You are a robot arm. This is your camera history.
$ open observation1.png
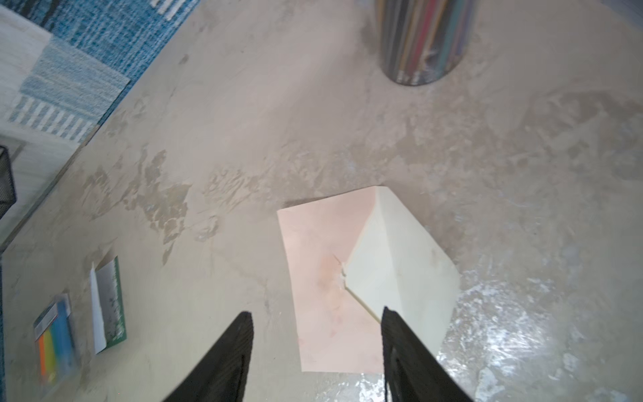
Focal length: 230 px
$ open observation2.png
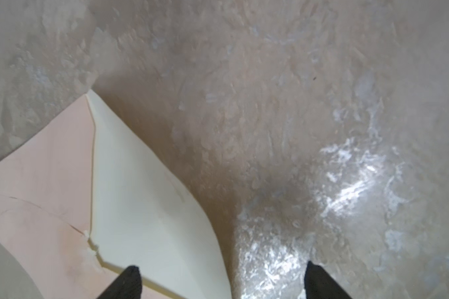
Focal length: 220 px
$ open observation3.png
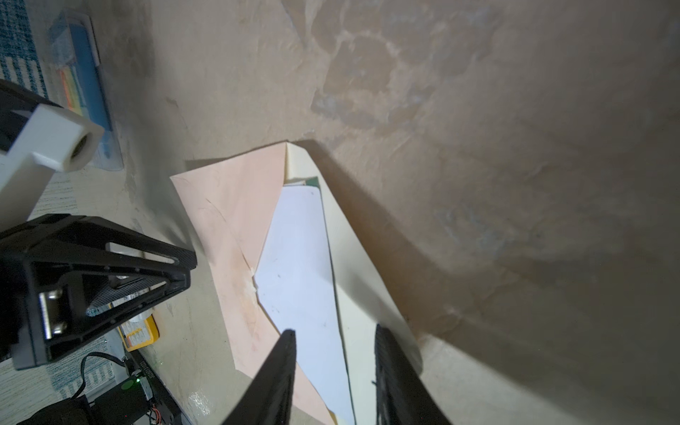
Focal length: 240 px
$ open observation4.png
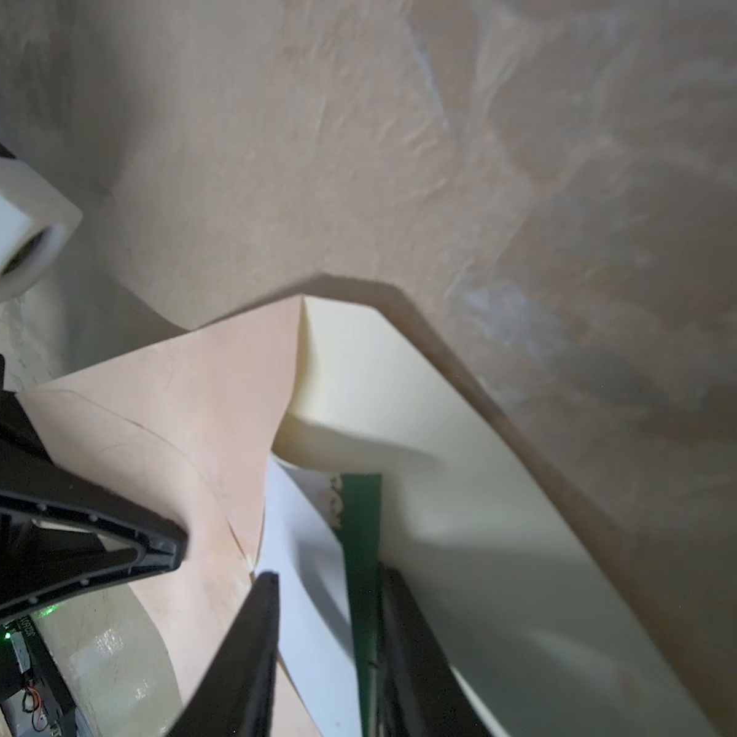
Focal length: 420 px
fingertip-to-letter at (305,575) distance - 7 millimetres
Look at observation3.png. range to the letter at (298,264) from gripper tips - 50 millimetres
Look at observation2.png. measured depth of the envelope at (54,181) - 147 millimetres
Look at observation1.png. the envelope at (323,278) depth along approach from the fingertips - 116 millimetres
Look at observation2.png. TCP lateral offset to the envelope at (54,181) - Left: 110 millimetres
